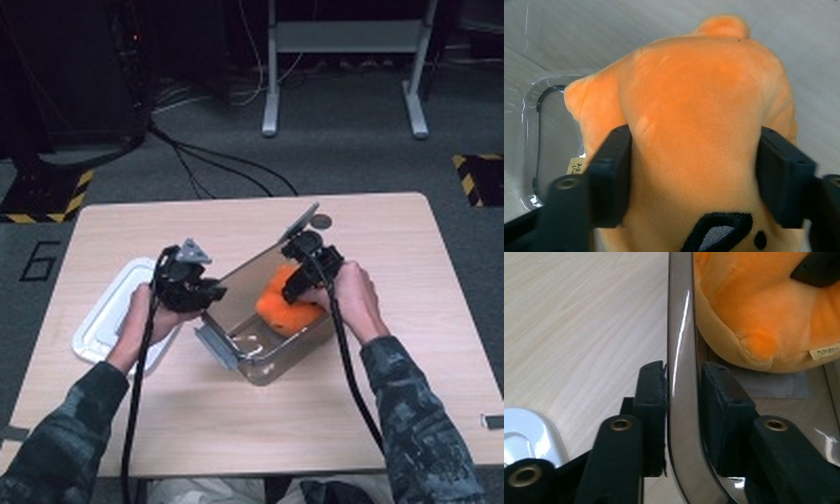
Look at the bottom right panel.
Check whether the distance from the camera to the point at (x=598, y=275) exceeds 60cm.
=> no
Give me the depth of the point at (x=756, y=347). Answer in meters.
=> 0.151m
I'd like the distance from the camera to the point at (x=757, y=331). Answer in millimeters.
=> 154mm
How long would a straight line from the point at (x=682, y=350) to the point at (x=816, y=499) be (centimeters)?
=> 5.4cm
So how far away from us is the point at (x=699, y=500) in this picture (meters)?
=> 0.072m
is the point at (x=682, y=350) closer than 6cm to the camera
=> no
